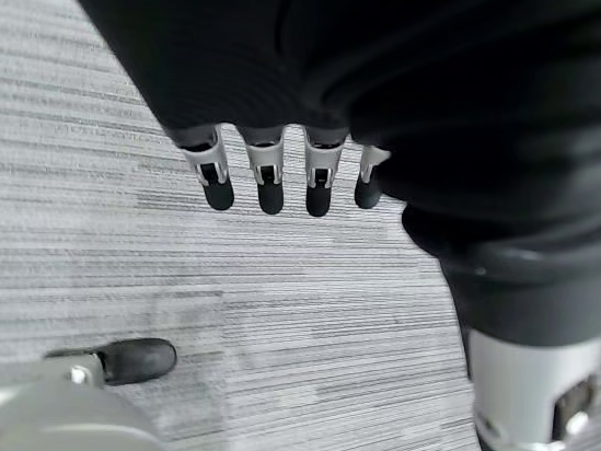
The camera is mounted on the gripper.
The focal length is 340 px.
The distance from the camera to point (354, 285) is 0.70 metres.
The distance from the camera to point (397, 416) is 0.67 metres.
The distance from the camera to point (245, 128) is 0.09 metres.
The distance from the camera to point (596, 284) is 0.06 metres.
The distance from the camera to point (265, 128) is 0.09 metres.
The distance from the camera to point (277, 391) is 0.60 metres.
